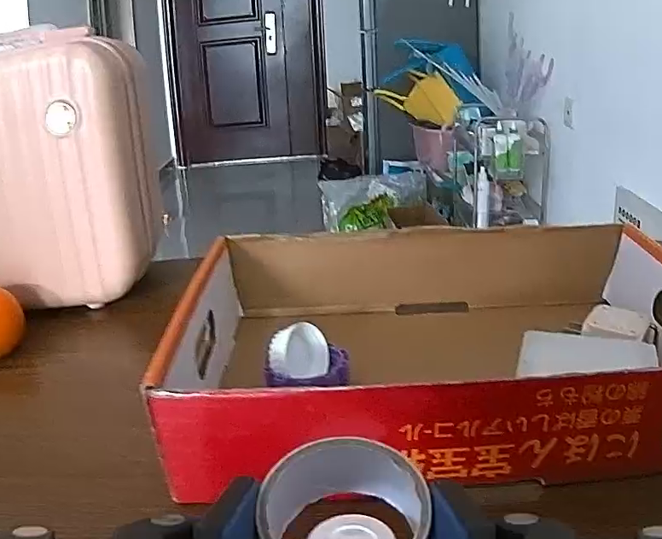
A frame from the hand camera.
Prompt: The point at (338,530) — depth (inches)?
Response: 10.9 in

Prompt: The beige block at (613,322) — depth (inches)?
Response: 16.0 in

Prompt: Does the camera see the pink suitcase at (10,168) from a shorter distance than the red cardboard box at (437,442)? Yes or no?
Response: No

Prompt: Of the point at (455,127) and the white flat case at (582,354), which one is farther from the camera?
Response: The point at (455,127)

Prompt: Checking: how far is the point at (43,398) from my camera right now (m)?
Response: 0.417 m

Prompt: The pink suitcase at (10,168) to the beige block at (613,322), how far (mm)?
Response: 485 mm

